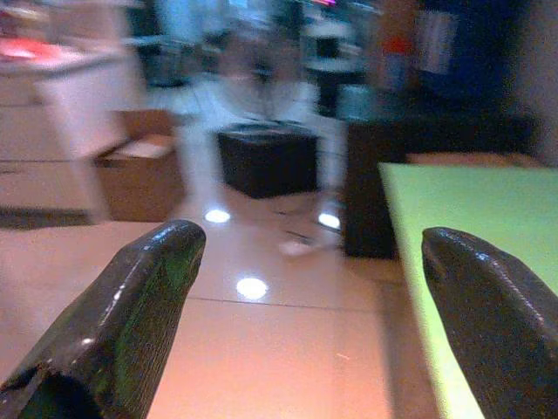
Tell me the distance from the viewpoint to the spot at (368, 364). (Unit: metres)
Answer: 0.916
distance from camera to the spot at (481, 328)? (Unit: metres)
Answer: 0.073
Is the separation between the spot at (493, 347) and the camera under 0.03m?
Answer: No.
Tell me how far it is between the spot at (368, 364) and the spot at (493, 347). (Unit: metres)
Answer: 0.940
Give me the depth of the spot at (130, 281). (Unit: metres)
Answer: 0.067
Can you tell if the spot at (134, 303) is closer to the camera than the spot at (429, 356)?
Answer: Yes.
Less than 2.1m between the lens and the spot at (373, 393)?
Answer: Yes.
